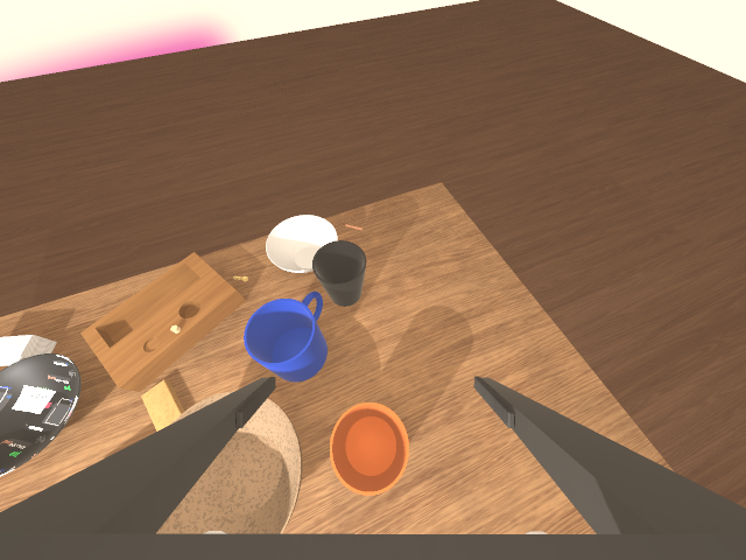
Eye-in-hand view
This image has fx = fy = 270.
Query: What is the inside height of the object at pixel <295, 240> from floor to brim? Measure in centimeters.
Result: 5
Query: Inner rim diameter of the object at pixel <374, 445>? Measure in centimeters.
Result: 8
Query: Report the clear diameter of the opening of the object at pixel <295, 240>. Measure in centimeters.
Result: 12
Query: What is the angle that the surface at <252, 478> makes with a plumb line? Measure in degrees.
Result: 90
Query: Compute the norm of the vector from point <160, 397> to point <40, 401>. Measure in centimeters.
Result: 18
